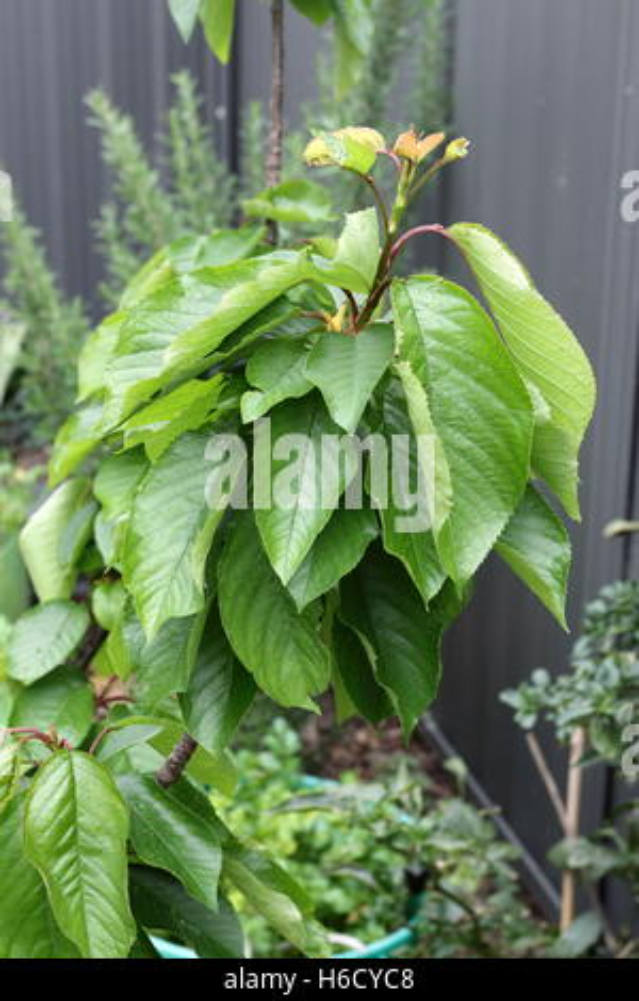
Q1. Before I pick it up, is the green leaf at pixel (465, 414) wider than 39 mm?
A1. yep

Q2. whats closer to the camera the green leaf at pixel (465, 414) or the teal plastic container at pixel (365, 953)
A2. the green leaf

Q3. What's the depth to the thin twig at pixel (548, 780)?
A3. 160.8 cm

